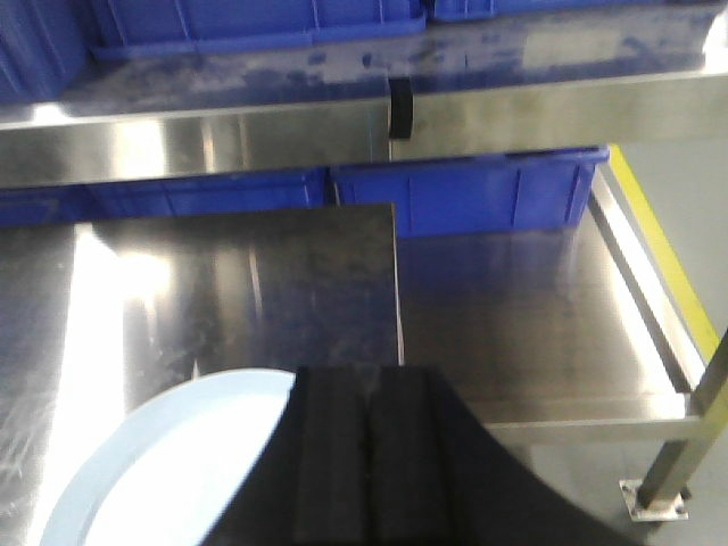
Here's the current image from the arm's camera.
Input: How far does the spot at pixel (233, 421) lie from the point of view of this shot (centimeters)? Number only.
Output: 35.2
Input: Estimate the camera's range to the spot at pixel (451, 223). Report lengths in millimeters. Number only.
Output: 1074
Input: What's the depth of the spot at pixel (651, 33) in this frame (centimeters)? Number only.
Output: 51.2
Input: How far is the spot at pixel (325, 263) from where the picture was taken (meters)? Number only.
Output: 0.463
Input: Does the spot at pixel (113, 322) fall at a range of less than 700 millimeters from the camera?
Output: yes
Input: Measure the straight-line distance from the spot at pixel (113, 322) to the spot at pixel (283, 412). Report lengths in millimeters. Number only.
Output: 378
